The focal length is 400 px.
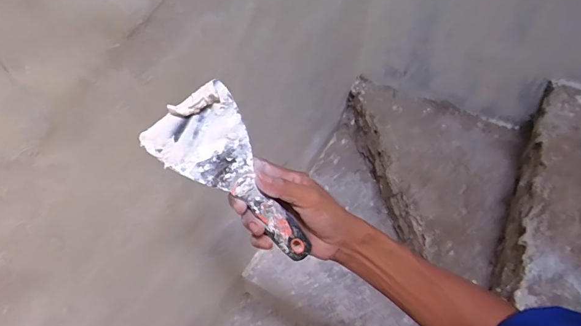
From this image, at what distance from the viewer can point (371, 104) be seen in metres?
1.47

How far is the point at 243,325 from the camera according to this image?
1.44 metres

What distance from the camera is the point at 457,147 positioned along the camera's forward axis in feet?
4.67

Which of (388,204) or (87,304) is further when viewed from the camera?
(388,204)

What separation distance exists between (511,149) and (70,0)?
1383 millimetres

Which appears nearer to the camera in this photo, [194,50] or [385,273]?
[385,273]

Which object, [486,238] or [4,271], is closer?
[4,271]

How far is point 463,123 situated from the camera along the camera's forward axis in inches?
55.64

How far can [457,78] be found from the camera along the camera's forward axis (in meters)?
1.37

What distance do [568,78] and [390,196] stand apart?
2.072 feet

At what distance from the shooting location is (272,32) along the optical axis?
0.81 m

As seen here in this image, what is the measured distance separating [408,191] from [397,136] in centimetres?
20.0

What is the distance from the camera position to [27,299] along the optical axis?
51.8cm

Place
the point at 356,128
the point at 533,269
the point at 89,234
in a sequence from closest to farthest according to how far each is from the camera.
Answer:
1. the point at 89,234
2. the point at 533,269
3. the point at 356,128

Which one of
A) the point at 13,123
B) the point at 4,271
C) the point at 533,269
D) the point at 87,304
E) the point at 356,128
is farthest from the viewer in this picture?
the point at 356,128

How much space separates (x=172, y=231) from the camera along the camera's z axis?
2.738ft

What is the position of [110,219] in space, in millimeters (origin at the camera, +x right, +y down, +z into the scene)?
(-272, 85, 605)

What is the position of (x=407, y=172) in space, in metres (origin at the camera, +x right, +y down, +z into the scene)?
(0.380, 0.032, 1.279)

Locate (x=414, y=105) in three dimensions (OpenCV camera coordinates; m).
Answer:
(0.469, -0.218, 1.479)

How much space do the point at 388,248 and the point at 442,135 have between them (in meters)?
1.14

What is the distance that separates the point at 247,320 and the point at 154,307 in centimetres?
66.5

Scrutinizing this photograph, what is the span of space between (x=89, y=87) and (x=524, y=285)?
0.91m

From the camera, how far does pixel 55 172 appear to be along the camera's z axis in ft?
1.53
